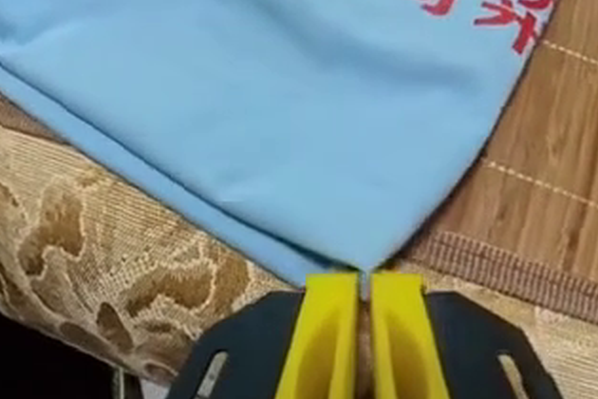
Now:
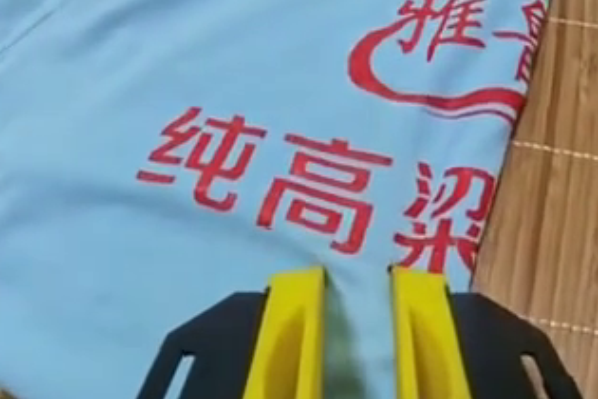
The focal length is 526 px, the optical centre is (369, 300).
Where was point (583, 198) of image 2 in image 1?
out of view
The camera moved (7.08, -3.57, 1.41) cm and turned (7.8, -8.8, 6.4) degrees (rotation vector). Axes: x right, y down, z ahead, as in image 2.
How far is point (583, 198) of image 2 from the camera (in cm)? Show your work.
Match in image 1: out of view, so can't triangulate
Depth by eye ≈ 21.8 cm
